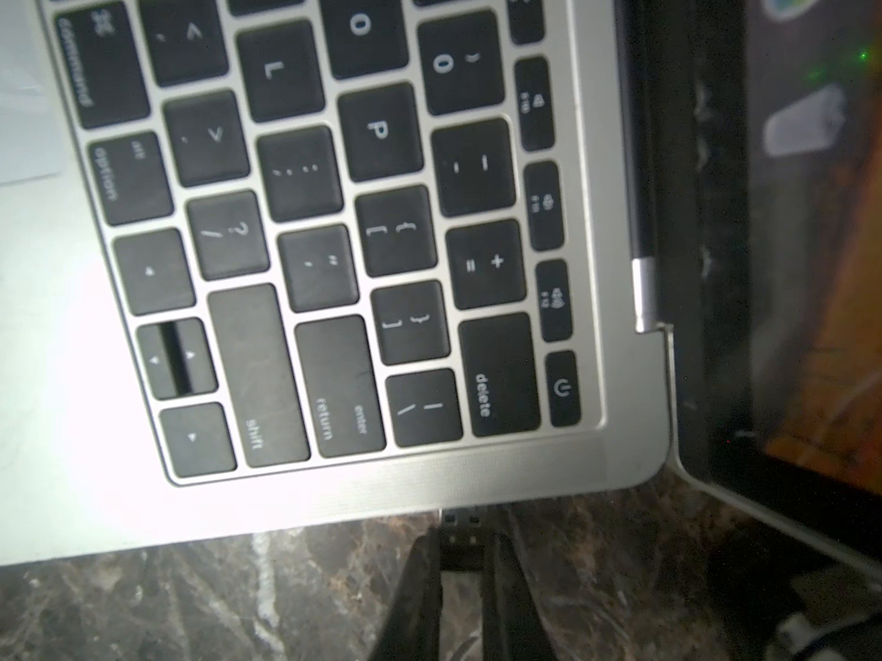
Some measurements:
[request] In a Ken Burns effect going from the small black receiver at (460, 529) to the laptop at (12, 338), does the view drift right or left?
[reply] Left.
[request] If the photo were rotated a quarter turn counterclockwise, would the laptop at (12, 338) end up nearer the top or bottom?
[reply] Bottom.
